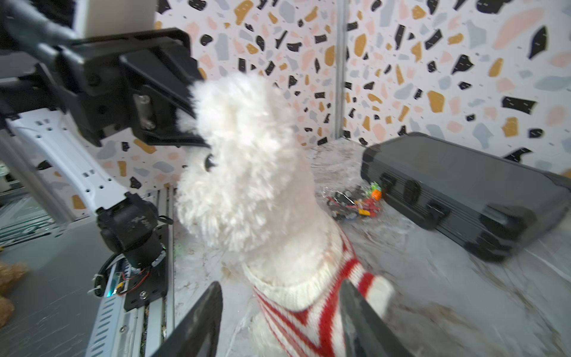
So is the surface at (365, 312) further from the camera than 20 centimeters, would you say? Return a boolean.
false
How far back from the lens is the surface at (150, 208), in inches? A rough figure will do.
15 inches
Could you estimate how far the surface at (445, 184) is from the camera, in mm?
392 millimeters
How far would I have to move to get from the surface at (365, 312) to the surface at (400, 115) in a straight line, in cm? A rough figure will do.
73 centimeters
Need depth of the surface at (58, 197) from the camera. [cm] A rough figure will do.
58 centimeters
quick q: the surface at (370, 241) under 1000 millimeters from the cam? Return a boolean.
true
